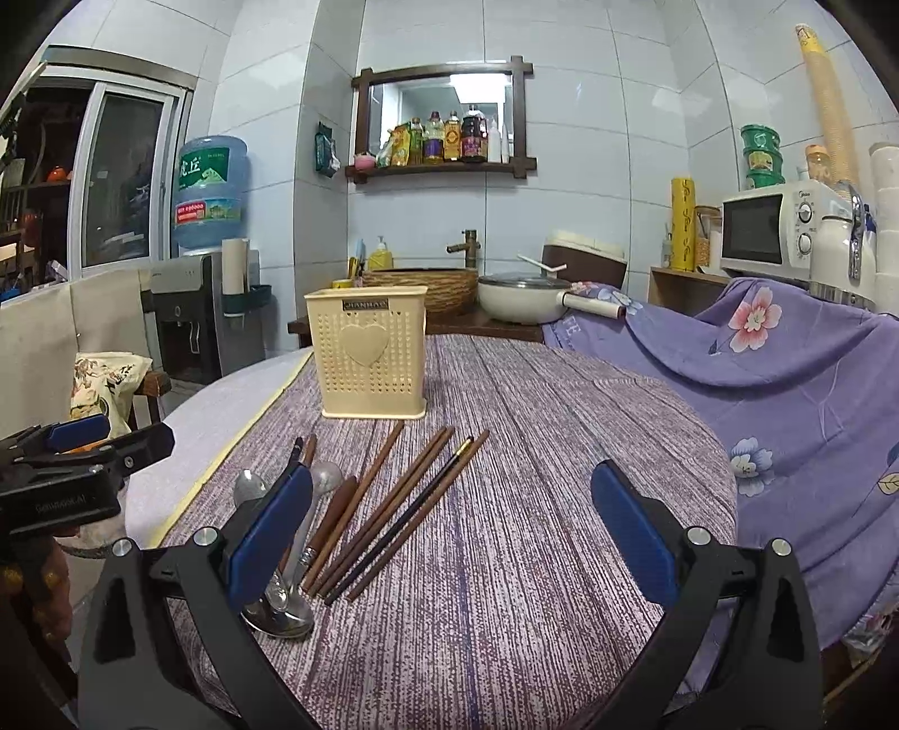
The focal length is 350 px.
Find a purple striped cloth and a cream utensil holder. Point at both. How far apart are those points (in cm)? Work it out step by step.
Purple striped cloth: at (510, 614), depth ≈ 16.3 cm
Cream utensil holder: at (366, 331), depth ≈ 38.2 cm
Difference across the image ≈ 22.6 cm
Depth difference = 38.2 − 16.3 = 21.9 cm
Total distance = √(difference across the image² + depth difference²) = √(22.6² + 21.9²) = 31.5 cm
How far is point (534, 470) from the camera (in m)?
0.312
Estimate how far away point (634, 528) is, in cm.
7.5
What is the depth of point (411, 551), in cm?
21.8
